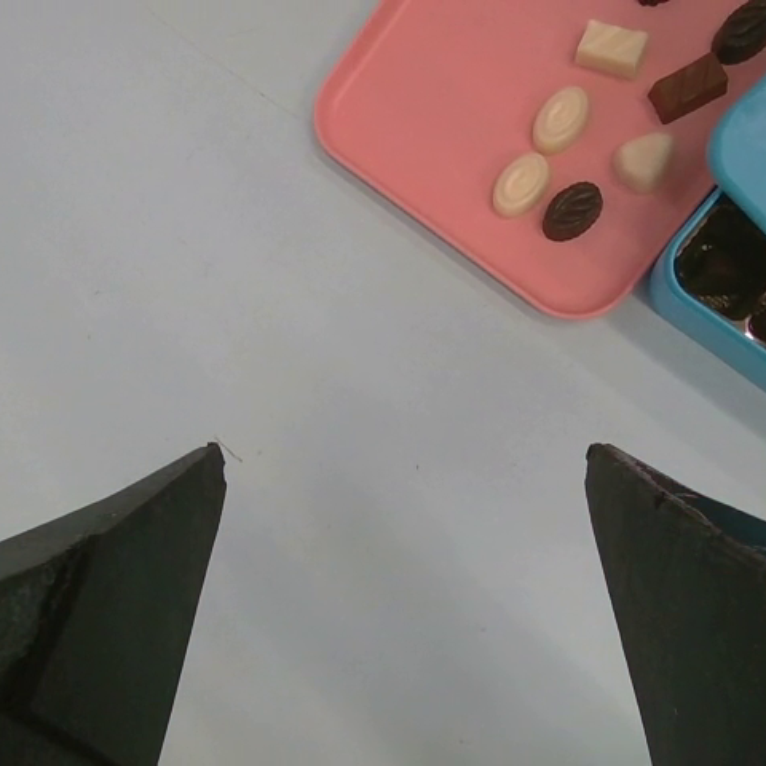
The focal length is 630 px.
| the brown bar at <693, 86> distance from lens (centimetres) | 32.4 |
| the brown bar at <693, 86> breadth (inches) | 0.9 |
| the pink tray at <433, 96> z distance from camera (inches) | 14.6 |
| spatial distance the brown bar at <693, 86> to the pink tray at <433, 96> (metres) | 0.143 |
